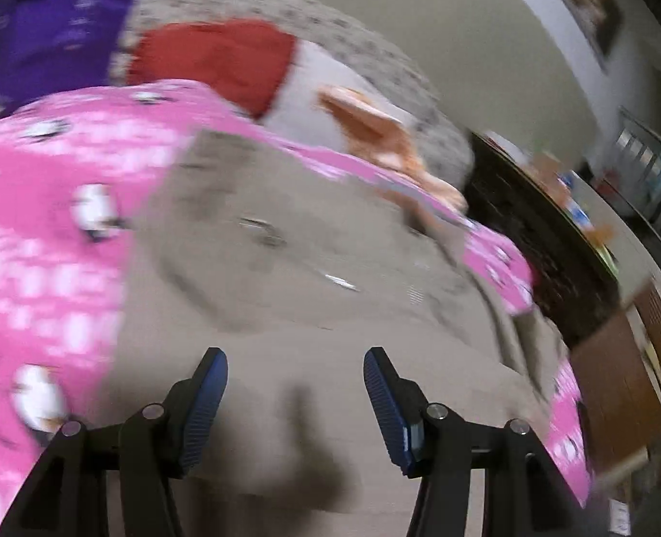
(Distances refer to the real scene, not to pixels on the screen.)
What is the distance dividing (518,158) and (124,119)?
4.898 feet

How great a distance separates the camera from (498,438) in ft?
0.218

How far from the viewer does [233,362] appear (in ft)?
0.491

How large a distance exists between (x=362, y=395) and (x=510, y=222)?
1107 mm

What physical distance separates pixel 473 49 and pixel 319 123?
92.2cm

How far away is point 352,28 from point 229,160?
822mm

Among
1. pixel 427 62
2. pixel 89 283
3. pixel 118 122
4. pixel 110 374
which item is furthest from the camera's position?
pixel 427 62

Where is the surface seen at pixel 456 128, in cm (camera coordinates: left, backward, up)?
(-50.3, -99.4, 53.9)

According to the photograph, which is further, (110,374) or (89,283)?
(89,283)

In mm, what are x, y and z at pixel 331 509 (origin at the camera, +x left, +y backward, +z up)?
(-5, -125, -132)

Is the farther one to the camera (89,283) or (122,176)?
(122,176)

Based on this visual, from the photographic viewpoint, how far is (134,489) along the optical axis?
0.040 meters

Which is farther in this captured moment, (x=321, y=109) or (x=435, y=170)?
(x=435, y=170)

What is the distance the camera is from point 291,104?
2.098ft

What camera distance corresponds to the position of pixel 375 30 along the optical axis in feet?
2.569

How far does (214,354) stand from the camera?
3.98 inches

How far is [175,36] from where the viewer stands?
1.542ft

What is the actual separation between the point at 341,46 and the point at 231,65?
1.143 feet

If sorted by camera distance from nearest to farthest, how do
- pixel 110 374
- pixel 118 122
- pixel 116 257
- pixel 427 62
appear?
pixel 110 374, pixel 116 257, pixel 118 122, pixel 427 62

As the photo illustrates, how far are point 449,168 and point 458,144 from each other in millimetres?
109

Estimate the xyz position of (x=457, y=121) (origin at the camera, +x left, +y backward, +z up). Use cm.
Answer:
(-60.8, -117.1, 67.8)

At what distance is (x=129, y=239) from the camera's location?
170 millimetres

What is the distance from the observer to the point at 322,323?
0.642ft
